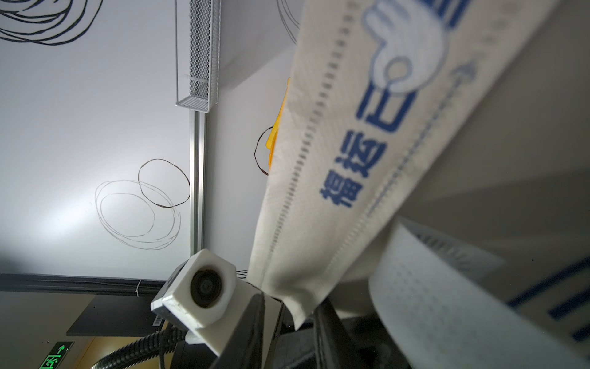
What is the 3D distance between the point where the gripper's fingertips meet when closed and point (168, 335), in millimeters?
115

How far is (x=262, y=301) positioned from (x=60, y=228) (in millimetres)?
698

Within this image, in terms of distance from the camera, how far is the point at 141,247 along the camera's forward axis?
0.560 m

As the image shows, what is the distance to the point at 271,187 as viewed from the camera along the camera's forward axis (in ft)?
0.208

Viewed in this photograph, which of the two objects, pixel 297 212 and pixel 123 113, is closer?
pixel 297 212

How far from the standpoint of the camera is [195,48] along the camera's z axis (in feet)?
1.142

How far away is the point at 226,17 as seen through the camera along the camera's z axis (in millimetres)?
364

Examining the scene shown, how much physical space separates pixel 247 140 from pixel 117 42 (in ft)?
0.887

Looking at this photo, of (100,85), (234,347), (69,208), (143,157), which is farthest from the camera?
(69,208)

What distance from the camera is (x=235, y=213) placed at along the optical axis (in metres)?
0.543

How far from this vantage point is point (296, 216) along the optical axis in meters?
0.065

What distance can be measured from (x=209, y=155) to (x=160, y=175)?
0.410 feet

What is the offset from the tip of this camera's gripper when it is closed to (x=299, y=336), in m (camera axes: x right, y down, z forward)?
(0.005, 0.027, 0.017)

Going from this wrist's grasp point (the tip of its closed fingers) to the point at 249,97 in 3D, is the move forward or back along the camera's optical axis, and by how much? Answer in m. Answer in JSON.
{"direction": "forward", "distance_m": 0.329}

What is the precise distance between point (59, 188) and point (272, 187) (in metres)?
0.652

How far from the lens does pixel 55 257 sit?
54.6cm

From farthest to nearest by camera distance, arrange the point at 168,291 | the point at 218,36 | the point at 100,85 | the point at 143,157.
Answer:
1. the point at 143,157
2. the point at 100,85
3. the point at 218,36
4. the point at 168,291

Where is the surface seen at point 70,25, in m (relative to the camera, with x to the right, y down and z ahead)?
(-0.365, -0.247, 0.344)

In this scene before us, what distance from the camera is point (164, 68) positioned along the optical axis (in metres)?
0.384

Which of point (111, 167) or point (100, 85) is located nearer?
point (100, 85)

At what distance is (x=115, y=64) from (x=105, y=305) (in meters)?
0.637

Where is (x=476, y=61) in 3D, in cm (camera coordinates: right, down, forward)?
(3.6, -2.1, 3.9)

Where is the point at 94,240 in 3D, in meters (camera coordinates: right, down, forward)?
(-0.505, 0.136, 0.535)

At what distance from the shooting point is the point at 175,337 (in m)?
0.149

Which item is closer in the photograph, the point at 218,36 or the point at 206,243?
the point at 218,36

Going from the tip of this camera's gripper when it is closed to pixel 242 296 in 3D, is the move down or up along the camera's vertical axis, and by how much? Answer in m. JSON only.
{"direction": "down", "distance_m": 0.023}

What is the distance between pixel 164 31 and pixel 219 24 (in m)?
0.104
